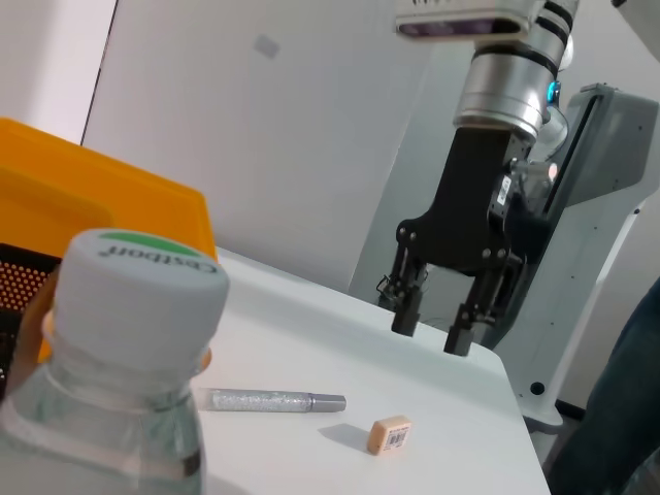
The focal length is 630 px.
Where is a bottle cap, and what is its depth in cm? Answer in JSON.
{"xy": [140, 298], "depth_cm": 11.1}
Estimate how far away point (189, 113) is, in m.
0.825
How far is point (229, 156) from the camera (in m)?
0.832
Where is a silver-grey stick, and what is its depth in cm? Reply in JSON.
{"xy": [209, 399], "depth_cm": 42.2}
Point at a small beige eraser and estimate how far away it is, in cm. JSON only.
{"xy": [390, 432], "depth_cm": 43.9}
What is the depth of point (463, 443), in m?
0.503
